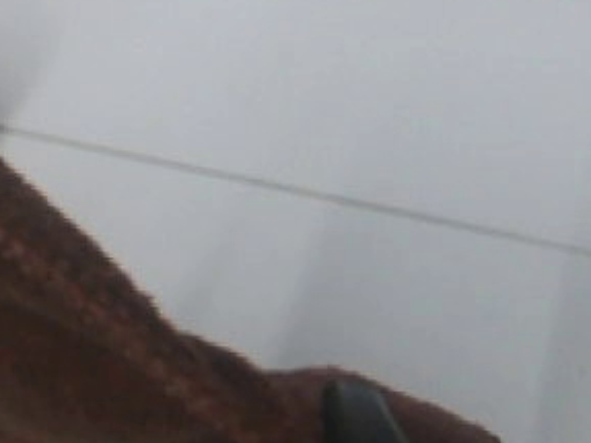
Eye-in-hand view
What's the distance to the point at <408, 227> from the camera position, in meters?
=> 0.691
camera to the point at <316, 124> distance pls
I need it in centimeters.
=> 74.7
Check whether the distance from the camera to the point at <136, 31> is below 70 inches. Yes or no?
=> yes
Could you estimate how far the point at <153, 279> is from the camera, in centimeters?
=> 68.6
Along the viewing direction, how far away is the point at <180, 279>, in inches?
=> 26.9
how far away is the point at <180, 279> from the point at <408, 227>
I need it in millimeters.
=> 157
